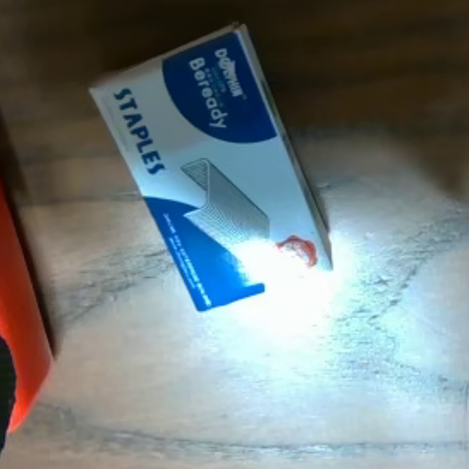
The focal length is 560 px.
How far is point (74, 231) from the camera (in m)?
0.127
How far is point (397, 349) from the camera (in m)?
0.134
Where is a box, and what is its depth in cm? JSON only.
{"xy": [188, 109], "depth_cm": 10.2}
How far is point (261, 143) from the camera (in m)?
0.103
